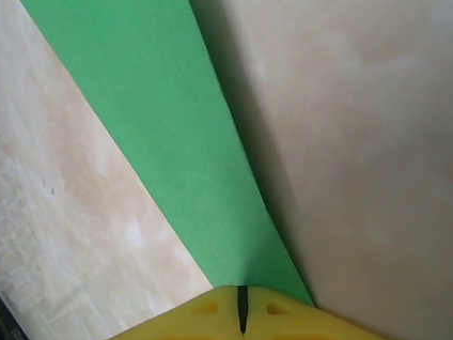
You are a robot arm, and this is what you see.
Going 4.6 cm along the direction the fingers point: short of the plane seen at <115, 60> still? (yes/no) No.
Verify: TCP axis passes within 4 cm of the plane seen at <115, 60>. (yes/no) No.
